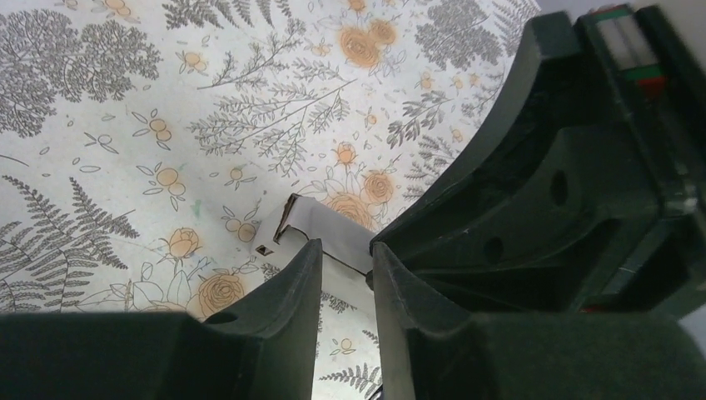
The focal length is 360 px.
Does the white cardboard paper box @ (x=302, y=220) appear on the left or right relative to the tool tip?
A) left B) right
A)
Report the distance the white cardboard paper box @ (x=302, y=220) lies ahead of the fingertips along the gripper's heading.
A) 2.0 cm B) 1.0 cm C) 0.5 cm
A)
